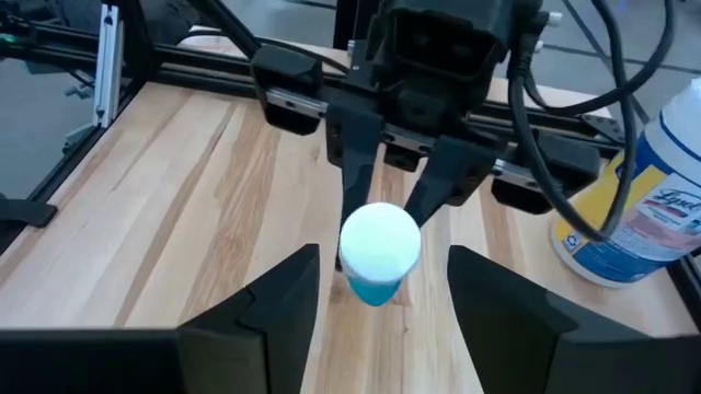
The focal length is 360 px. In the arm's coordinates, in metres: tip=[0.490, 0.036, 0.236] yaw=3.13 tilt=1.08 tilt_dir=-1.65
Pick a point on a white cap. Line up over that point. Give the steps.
White cap: at (379, 243)
Where the gripper would land: (385, 258)
Error right in the picture ~ -0.005 m
Error up in the picture ~ -0.003 m
Picture right, in the arm's axes = (cos(yaw), sin(yaw)) = (cos(3.13), sin(3.13)) = (-1.000, 0.012)
Picture up, in the arm's axes = (-sin(yaw), cos(yaw)) = (-0.012, -1.000)
Move = error right * picture right + error up * picture up = -0.005 * (-1.000, 0.012) + (-0.003) * (-0.012, -1.000) = (0.005, 0.003) m
Goal = tip + move = (0.490, 0.036) + (0.005, 0.003) = (0.495, 0.039) m
Length of the move = sqrt(0.005**2 + 0.003**2) = 0.006 m
Lined up to begin with (within 0.02 m)? 0.006 < 0.02, so yes
